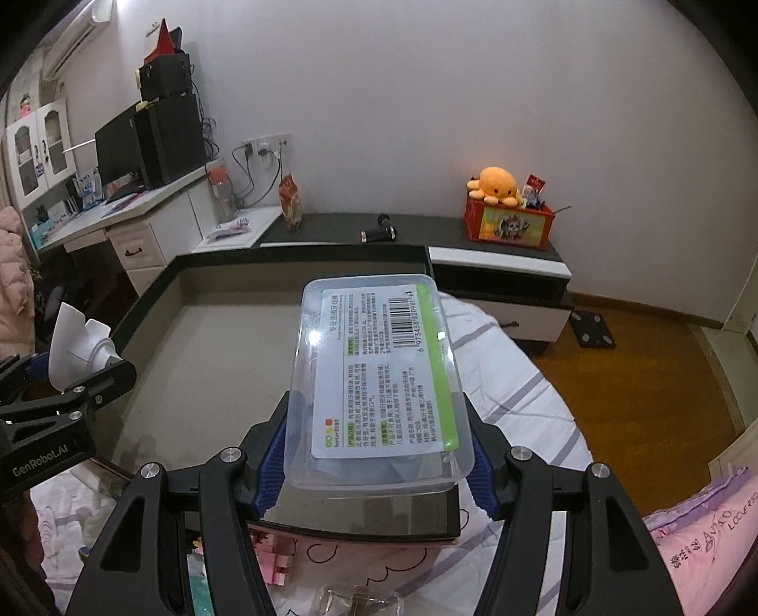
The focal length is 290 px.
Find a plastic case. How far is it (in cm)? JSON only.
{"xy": [346, 460], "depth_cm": 7.5}
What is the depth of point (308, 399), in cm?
8.8
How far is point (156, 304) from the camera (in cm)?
24.0
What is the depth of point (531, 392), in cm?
20.3
